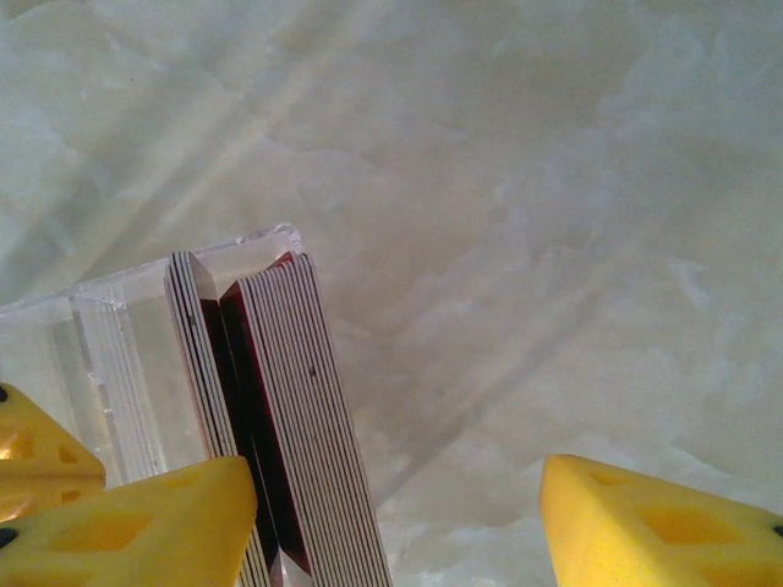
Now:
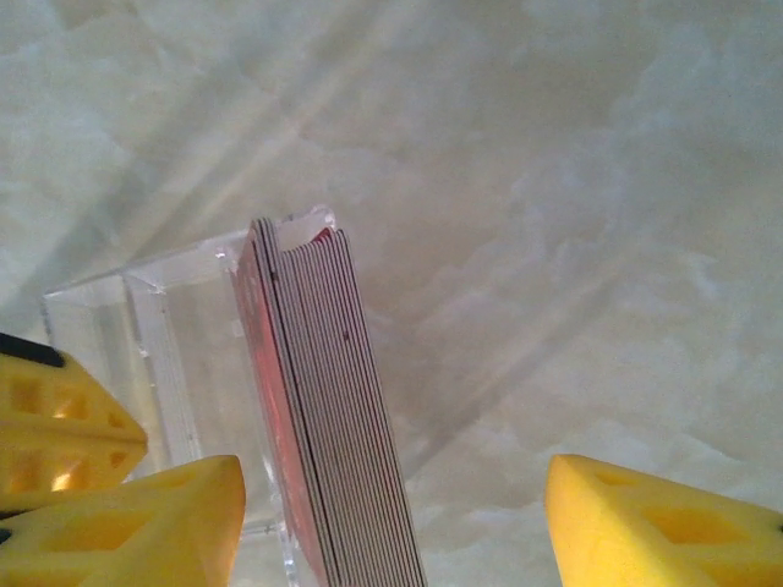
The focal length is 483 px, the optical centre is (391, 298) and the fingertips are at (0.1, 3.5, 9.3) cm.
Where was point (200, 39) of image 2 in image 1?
[156, 30]
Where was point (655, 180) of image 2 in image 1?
[643, 184]
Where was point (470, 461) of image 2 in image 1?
[452, 479]
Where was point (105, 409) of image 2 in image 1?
[55, 443]
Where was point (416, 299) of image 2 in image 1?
[394, 310]
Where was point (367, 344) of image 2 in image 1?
[334, 371]
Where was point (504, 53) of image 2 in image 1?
[486, 47]
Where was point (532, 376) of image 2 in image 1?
[517, 390]
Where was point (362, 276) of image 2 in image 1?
[337, 288]
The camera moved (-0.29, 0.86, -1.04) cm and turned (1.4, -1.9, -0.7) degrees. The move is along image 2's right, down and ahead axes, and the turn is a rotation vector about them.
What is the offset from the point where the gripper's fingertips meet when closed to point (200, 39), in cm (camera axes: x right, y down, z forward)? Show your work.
In image 1: (156, 30)
Lens distortion: small
Without the rotation = (156, 30) rotated by (-1.4, 1.9, 0.7) degrees = (182, 46)
Parallax in x = 182 - 200 = -18 px
Pixels from centre = 182 - 391 = -209 px
Depth = (focal length * move right - pixels from centre * move ahead) / parallax = (483 * (-0.29) - (-209) * (-1.04)) / (-18) = (-140.07 - 217.36) / (-18) = -357.43 / (-18) = 19.9 cm
Right of the camera ~ -8.0 cm
Down from the camera ~ -10.9 cm
From the fingertips = (right, down, depth) - fingertips = (-8.0, -10.9, 19.9) - (0.1, 3.5, 9.3) = (-8.1, -14.4, 10.6) cm
Between the fingers? no
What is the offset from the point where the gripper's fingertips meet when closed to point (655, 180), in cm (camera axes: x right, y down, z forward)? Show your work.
In image 1: (643, 184)
Lens distortion: small
Without the rotation = (643, 184) rotated by (-1.4, 1.9, 0.7) degrees = (664, 198)
Parallax in y = 198 - 180 = 18 px
Pixels from centre = 198 - 298 = -100 px
Depth = (focal length * move down - pixels from centre * move ahead) / parallax = (483 * 0.86 - (-100) * (-1.04)) / 18 = (415.38 - 104) / 18 = 311.38 / 18 = 17.3 cm
Right of the camera = (x - centre x) * depth / focal length = (655 - 391) * 17.3 / 483 = 9.5 cm
Down from the camera = (y - centre y) * depth / focal length = (180 - 298) * 17.3 / 483 = -4.2 cm
From the fingertips = (right, down, depth) - fingertips = (9.5, -4.2, 17.3) - (0.1, 3.5, 9.3) = (9.4, -7.7, 8.0) cm
Between the fingers? no
